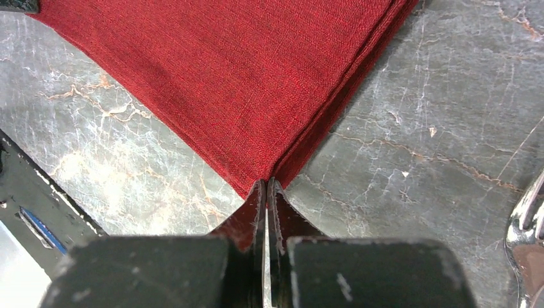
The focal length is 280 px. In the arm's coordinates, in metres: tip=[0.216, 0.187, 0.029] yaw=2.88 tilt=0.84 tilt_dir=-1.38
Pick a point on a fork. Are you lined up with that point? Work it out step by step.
Fork: pixel (524, 239)
Going straight down, the gripper lands at: (284, 177)
Gap right in the image ≈ 0.116 m
Gap up in the image ≈ -0.017 m
Image right, in the arm's axes = (cos(yaw), sin(yaw)) = (cos(2.88), sin(2.88)) = (-0.966, 0.259)
Image up, in the arm's axes = (-sin(yaw), cos(yaw)) = (-0.259, -0.966)
Move = gap right × image right + gap up × image up = 0.116 × (-0.966, 0.259) + (-0.017) × (-0.259, -0.966) = (-0.108, 0.046) m
Goal = tip + move = (0.216, 0.187) + (-0.108, 0.046) = (0.108, 0.233) m
Distance to move = √((-0.108)² + 0.046²) = 0.117 m
Lined up (within 0.02 m)? 0.117 ≥ 0.02, so no
